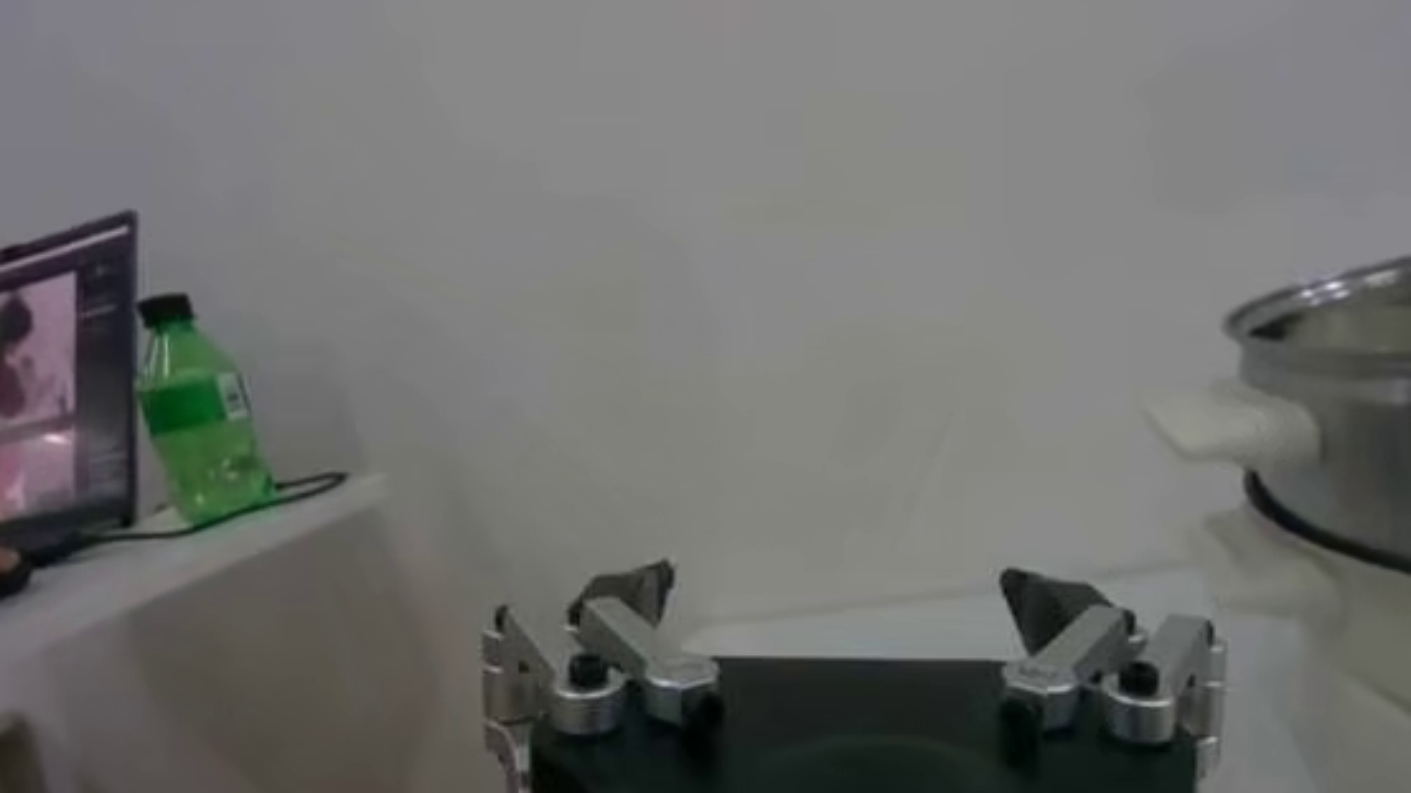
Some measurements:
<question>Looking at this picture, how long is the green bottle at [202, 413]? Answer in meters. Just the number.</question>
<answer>0.164</answer>
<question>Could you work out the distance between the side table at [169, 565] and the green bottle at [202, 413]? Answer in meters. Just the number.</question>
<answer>0.135</answer>
